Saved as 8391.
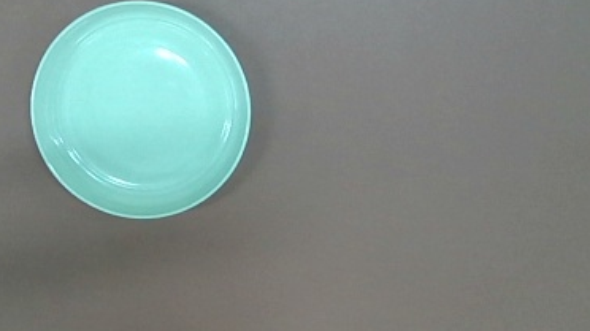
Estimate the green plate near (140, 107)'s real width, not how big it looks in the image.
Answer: approximately 20 cm
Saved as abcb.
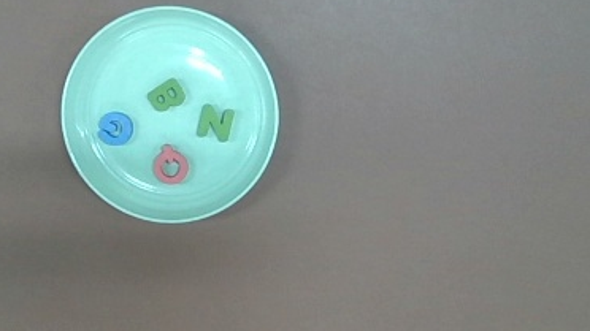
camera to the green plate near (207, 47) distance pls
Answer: approximately 57 cm
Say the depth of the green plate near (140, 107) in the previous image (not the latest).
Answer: approximately 58 cm
